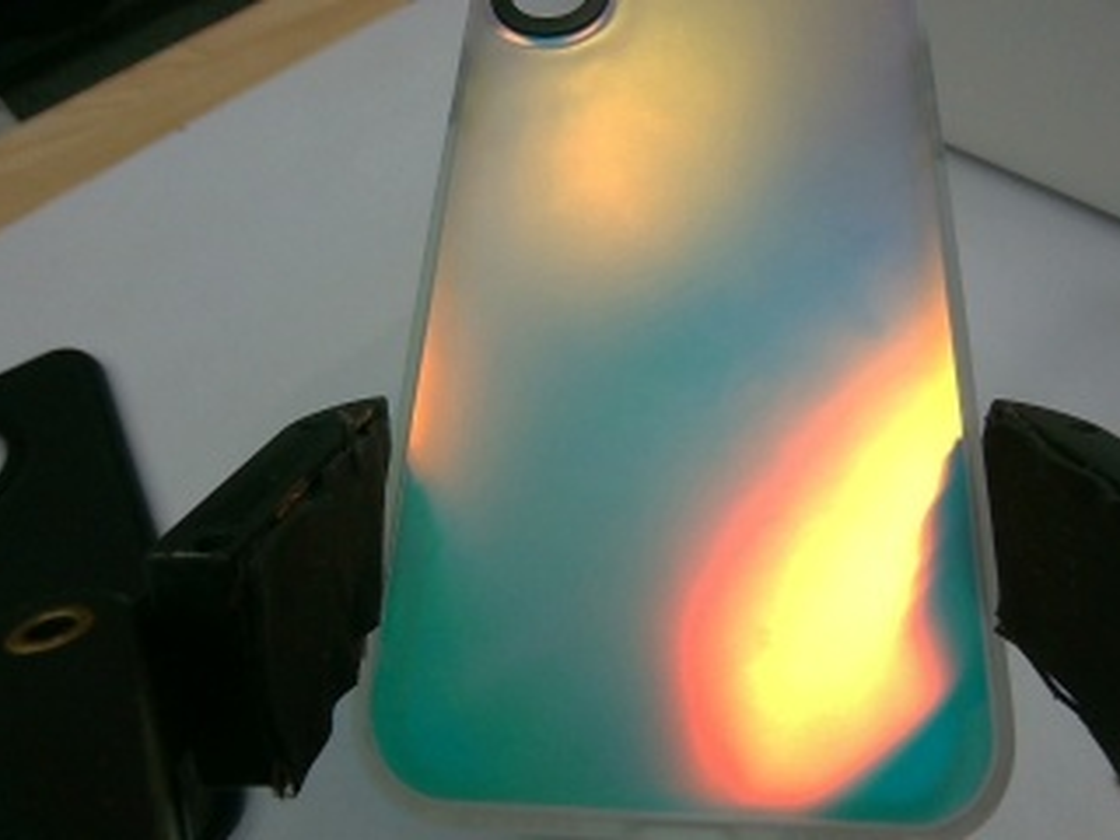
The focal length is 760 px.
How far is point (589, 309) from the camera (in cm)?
9.4
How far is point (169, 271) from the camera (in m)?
0.266
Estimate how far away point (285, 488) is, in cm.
7.3
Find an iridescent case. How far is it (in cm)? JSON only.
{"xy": [687, 649], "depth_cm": 8.3}
